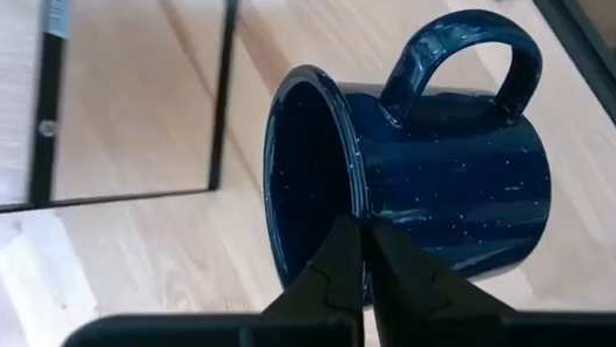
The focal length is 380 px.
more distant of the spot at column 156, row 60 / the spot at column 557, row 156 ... the spot at column 156, row 60
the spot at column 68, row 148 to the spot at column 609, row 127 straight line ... 0.424 meters
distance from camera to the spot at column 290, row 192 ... 0.163 meters
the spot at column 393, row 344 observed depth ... 0.075 meters
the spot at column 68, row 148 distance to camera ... 0.356 meters
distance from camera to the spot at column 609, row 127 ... 0.221 meters
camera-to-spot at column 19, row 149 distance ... 0.173 meters
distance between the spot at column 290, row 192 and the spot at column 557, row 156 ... 0.179 meters
